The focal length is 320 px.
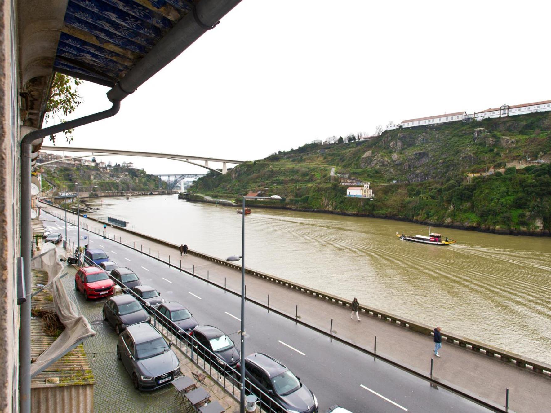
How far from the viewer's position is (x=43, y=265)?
768cm

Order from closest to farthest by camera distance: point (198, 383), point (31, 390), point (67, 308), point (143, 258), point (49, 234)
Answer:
point (31, 390) < point (67, 308) < point (198, 383) < point (143, 258) < point (49, 234)

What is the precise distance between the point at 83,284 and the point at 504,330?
1686 centimetres

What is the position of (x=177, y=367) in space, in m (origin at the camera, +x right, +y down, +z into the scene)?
(-2.19, 3.61, 7.18)

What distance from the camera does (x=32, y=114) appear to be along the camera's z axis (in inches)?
181

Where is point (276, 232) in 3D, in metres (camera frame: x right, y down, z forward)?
(0.12, 3.00, 36.53)

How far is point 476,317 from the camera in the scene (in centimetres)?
1399

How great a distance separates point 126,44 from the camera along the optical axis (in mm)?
2597

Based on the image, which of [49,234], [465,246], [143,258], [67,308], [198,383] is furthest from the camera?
[465,246]

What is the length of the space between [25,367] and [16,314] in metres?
0.68

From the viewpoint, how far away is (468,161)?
5952cm

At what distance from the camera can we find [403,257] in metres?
24.7

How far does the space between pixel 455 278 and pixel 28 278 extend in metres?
21.9

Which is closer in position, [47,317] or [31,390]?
[31,390]

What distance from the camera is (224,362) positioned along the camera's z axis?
7317 mm

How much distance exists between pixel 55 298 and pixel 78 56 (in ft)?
15.3

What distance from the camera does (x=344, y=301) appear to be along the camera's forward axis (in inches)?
509

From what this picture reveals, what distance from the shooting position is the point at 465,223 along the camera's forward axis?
4245 cm

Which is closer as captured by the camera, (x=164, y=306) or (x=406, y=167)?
(x=164, y=306)

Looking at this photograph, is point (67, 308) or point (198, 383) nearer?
point (67, 308)

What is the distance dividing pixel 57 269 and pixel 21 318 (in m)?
4.79

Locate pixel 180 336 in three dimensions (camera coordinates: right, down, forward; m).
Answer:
(-2.68, 3.67, 9.04)

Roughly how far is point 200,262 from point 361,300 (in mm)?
9867
